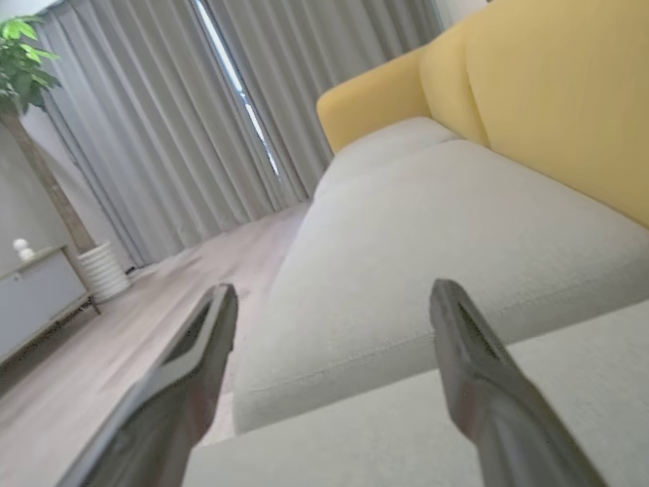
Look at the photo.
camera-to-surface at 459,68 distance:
1.51 m
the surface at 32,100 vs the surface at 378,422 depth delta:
2.60 m
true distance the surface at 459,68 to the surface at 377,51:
2.05 m
